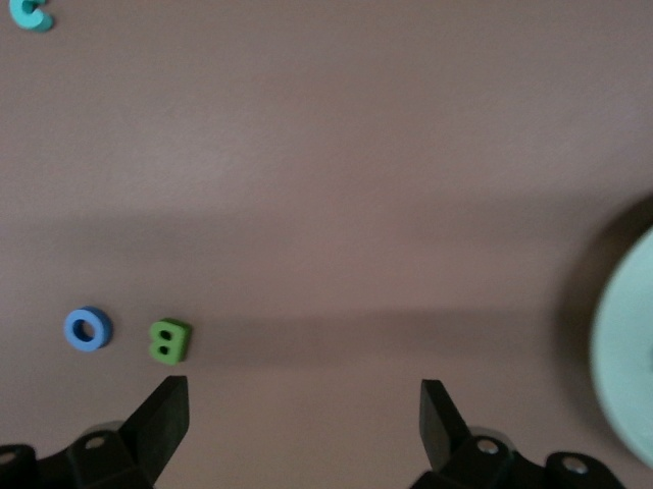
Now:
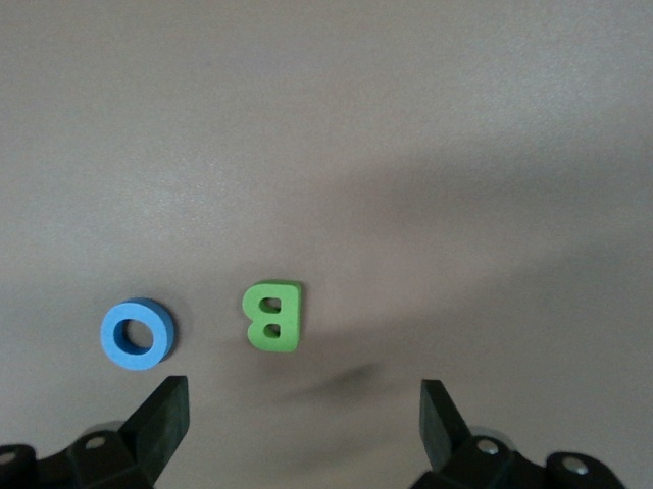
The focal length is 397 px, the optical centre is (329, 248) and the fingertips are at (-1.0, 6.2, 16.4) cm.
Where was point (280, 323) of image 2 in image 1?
[169, 346]
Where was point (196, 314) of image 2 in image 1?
[125, 325]
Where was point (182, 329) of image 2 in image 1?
[115, 332]
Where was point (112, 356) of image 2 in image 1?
[69, 339]
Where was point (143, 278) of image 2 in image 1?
[96, 296]
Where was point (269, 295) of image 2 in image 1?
[166, 329]
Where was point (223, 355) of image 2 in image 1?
[136, 355]
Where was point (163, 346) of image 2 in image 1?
[101, 339]
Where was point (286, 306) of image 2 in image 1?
[175, 338]
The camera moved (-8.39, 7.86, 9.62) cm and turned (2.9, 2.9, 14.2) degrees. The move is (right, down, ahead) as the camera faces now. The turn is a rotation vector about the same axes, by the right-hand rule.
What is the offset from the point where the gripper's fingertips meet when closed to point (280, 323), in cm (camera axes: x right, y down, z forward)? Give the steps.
Match in image 1: (169, 346)
Lens distortion: small
Without the rotation = (169, 346) rotated by (-2.9, -2.9, -14.2) degrees = (175, 410)
Parallax in x = 175 − 280 = -105 px
Pixels from centre = 175 − 329 = -154 px
Depth = (focal length × move right − pixels from centre × move ahead) ÷ parallax = (397 × (-8.39) − (-154) × 9.62) ÷ (-105) = (-3330.83 − (-1481.48)) ÷ (-105) = -1849.35 ÷ (-105) = 17.6 cm
Right of the camera = (x − centre x) × depth ÷ focal length = (280 − 329) × 17.6 ÷ 397 = -2.2 cm
Down from the camera = (y − centre y) × depth ÷ focal length = (323 − 248) × 17.6 ÷ 397 = 3.3 cm
From the fingertips = (right, down, depth) − fingertips = (-2.2, 3.3, 17.6) − (-1.0, 6.2, 16.4) = (-1.2, -2.9, 1.2) cm
Would the fingertips close on that exact spot? no
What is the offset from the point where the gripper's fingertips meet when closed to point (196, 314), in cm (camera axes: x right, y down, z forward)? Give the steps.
Match in image 1: (125, 325)
Lens distortion: small
Without the rotation = (125, 325) rotated by (-2.9, -2.9, -14.2) degrees = (125, 401)
Parallax in y = 401 − 314 = 87 px
Pixels from centre = 401 − 248 = 153 px
Depth = (focal length × move down − pixels from centre × move ahead) ÷ parallax = (397 × 7.86 − 153 × 9.62) ÷ 87 = (3120.42 − 1471.86) ÷ 87 = 1648.56 ÷ 87 = 18.9 cm
Right of the camera = (x − centre x) × depth ÷ focal length = (196 − 329) × 18.9 ÷ 397 = -6.3 cm
Down from the camera = (y − centre y) × depth ÷ focal length = (314 − 248) × 18.9 ÷ 397 = 3.1 cm
From the fingertips = (right, down, depth) − fingertips = (-6.3, 3.1, 18.9) − (-1.0, 6.2, 16.4) = (-5.3, -3.1, 2.5) cm
Would the fingertips close on that exact spot? no
